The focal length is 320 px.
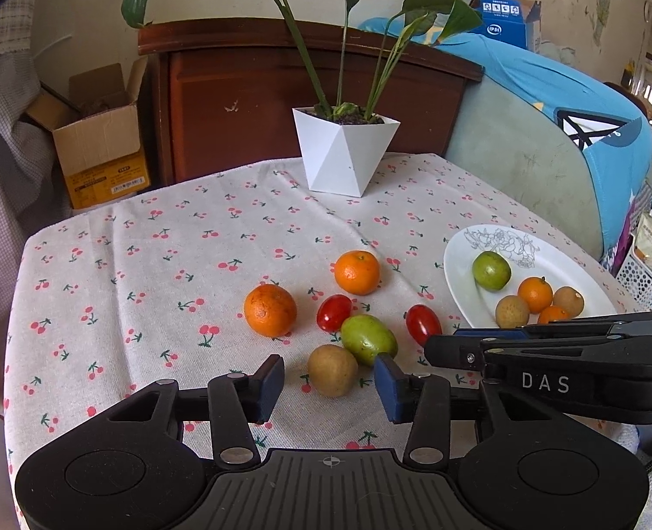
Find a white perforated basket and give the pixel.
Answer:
(644, 279)

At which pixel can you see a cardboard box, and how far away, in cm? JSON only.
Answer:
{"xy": [98, 144], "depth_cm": 33.3}

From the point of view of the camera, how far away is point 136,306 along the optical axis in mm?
189

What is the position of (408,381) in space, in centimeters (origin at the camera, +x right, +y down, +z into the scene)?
(2.8, 3.9, 10.3)

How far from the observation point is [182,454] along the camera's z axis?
2.18 inches

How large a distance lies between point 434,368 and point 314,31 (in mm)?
328

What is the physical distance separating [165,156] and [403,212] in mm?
264

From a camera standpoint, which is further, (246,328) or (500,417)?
(246,328)

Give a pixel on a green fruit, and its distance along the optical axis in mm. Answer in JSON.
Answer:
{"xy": [369, 339], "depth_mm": 171}

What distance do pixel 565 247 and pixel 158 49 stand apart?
0.501 metres

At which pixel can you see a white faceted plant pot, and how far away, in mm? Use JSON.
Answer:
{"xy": [345, 157], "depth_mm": 311}

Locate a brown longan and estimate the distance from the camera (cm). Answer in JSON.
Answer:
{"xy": [333, 370], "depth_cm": 15.5}

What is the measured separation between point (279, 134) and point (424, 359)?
0.293 metres

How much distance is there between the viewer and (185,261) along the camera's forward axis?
0.761 feet

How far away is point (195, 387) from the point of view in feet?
0.508

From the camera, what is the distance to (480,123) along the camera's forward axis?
18.44 inches

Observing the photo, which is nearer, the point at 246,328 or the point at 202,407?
the point at 202,407

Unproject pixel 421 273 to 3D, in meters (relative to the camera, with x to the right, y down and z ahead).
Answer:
(0.079, 0.006, 0.259)

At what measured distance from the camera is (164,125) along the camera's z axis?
0.928 ft

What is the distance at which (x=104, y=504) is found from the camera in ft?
0.118

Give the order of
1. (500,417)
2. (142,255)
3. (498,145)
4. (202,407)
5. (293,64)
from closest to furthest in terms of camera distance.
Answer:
(500,417) < (202,407) < (142,255) < (293,64) < (498,145)

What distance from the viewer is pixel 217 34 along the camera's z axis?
0.758 ft

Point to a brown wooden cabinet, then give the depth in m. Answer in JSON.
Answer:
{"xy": [288, 92], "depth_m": 0.326}
